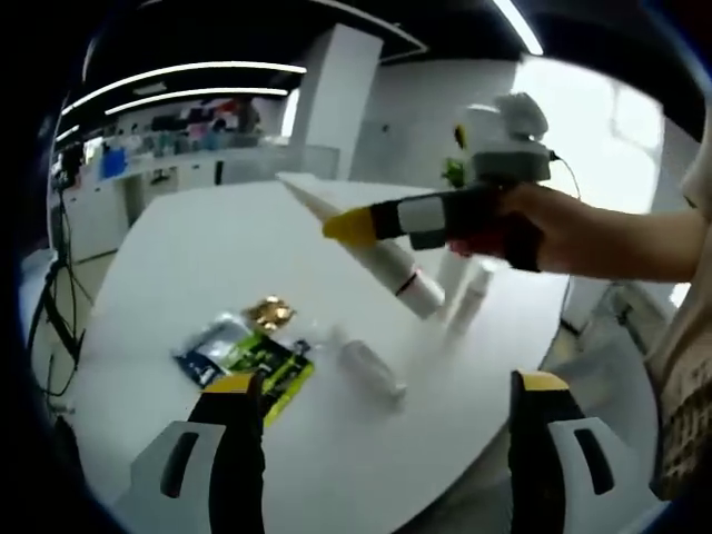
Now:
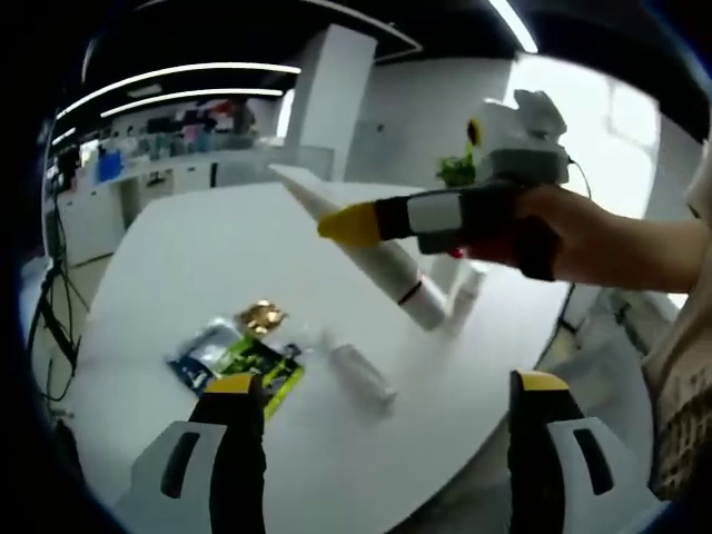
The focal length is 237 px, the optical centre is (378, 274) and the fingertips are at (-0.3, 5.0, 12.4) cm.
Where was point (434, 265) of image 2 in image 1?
[442, 264]
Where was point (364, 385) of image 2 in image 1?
[374, 380]
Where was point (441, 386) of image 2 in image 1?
[446, 385]
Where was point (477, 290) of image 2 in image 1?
[486, 289]
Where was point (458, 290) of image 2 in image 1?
[466, 289]
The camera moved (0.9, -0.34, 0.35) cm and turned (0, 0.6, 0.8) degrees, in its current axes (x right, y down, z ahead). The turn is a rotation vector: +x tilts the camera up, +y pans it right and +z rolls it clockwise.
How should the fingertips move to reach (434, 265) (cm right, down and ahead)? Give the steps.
Match in image 1: (442, 264)
Lens distortion: small
Corrected for the turn = (442, 264) rotated by (0, -0.6, -0.8) degrees = (439, 263)
Parallax in x = 439 − 434 = 5 px, too small to triangulate
Estimated depth ≈ 34.5 cm
Right of the camera = (x − centre x) × depth / focal length = (434 − 378) × 34.5 / 237 = 8.2 cm
Down from the camera = (y − centre y) × depth / focal length = (265 − 274) × 34.5 / 237 = -1.3 cm
From the fingertips = (right, down, depth) − fingertips = (8.2, -1.3, 34.5) − (-0.3, 5.0, 12.4) = (8.5, -6.3, 22.1) cm
Between the fingers? no
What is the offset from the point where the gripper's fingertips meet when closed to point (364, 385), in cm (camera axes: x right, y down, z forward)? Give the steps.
Match in image 1: (374, 380)
Lens distortion: small
Corrected for the turn = (374, 380) rotated by (0, -0.6, -0.8) degrees = (373, 380)
Parallax in x = 373 − 364 = 9 px, too small to triangulate
Estimated depth ≈ 23.0 cm
Right of the camera ≈ -1.5 cm
Down from the camera ≈ 11.8 cm
From the fingertips = (right, down, depth) − fingertips = (-1.5, 11.8, 23.0) − (-0.3, 5.0, 12.4) = (-1.2, 6.8, 10.6) cm
Between the fingers? no
